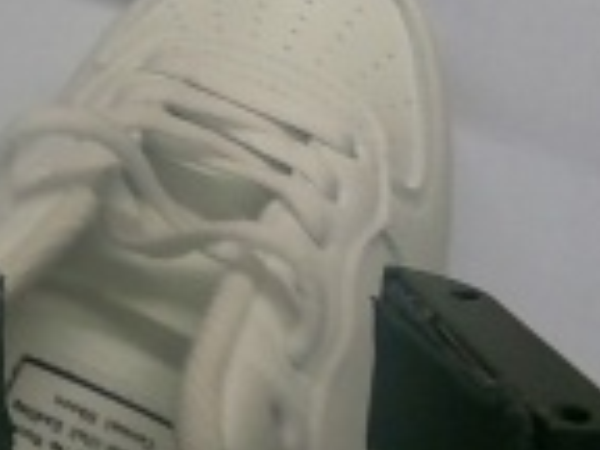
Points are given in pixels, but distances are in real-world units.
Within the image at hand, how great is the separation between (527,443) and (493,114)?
0.23 metres

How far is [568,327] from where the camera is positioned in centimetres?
26.5

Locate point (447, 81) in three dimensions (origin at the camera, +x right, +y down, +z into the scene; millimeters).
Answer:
(44, -45, 304)

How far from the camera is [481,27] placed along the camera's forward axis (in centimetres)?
32.0

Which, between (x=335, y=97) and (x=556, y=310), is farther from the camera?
(x=556, y=310)

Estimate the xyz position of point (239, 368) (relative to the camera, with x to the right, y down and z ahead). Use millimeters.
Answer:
(-8, 19, 117)

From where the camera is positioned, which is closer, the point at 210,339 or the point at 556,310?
the point at 210,339

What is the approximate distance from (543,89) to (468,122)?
0.03m

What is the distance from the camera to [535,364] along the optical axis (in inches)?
3.39

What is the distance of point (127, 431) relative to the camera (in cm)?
13.8

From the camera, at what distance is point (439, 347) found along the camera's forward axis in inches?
3.57

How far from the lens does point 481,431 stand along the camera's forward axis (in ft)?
0.27

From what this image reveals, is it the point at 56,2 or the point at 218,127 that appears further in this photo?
the point at 56,2

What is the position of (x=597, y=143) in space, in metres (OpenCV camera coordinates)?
(0.088, -0.024, 0.304)

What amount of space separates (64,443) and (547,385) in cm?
8.1

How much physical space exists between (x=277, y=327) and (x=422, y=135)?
9.4 centimetres

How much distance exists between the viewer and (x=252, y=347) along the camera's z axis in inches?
4.81

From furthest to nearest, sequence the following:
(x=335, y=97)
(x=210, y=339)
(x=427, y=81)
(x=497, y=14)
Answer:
(x=497, y=14)
(x=427, y=81)
(x=335, y=97)
(x=210, y=339)

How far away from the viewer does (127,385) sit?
0.14 meters

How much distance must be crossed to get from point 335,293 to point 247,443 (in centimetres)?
4.3

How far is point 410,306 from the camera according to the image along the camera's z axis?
0.10 meters

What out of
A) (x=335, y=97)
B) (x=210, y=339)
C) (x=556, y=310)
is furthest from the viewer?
(x=556, y=310)
